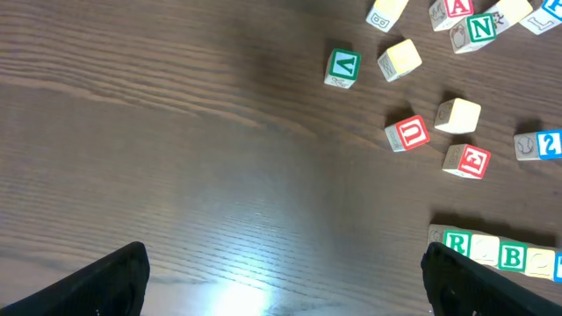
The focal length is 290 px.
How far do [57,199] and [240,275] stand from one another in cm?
22.2

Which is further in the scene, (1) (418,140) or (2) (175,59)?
(2) (175,59)

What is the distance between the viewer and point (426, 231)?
0.326 m

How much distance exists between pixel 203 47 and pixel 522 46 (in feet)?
1.233

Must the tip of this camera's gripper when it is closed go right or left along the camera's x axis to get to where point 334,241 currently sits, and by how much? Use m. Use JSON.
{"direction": "right", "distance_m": 0.058}

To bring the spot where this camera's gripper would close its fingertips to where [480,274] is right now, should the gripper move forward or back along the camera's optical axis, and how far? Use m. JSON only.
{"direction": "back", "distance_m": 0.027}

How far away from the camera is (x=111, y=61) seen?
0.324m

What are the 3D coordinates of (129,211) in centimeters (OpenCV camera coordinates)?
(-17.2, 5.9, 31.8)

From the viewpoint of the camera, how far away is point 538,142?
0.302 m

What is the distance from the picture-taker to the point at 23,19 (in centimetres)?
32.3

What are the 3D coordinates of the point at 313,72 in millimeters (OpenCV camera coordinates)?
(35, -99, 328)

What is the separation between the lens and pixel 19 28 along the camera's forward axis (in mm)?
322

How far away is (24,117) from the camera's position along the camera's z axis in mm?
319

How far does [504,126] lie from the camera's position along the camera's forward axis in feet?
1.088

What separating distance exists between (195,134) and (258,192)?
0.318 ft

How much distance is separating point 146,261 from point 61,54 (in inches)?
13.44

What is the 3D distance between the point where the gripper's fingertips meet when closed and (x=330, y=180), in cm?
23.6

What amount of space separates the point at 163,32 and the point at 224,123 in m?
0.127

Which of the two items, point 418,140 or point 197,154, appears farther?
point 197,154

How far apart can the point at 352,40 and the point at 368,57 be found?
0.027 m

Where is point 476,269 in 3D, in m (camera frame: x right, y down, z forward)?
(0.048, 0.028, 0.071)

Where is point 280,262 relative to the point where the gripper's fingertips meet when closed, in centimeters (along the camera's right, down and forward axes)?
(-0.2, 8.2, 22.5)

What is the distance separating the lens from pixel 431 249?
0.088m

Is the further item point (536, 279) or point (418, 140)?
point (536, 279)

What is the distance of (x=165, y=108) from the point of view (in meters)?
0.323
